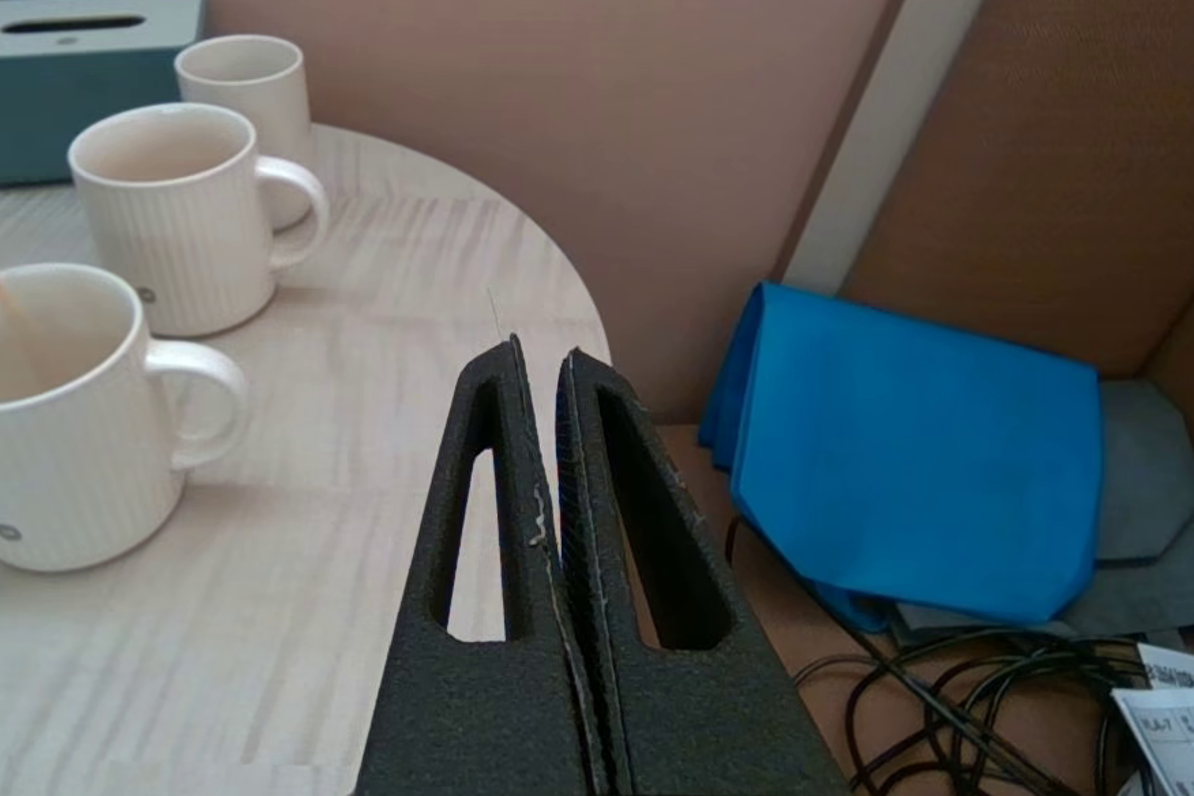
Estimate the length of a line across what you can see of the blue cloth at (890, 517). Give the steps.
Actual size ≈ 25.8 cm
Endpoints: (864, 625), (939, 326)
Size in pixels = √((939 - 864)² + (625 - 326)²) = 308 px
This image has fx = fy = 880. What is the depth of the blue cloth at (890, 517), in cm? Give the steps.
Distance = focal length × actual size / size in pixels = 880 × 25.8 / 308 = 73.7 cm
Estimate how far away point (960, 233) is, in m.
0.71
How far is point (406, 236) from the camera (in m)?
0.57
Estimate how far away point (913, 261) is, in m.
0.74
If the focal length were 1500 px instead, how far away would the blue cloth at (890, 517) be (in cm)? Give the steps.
Distance = focal length × actual size / size in pixels = 1500 × 25.8 / 308 = 125.6 cm
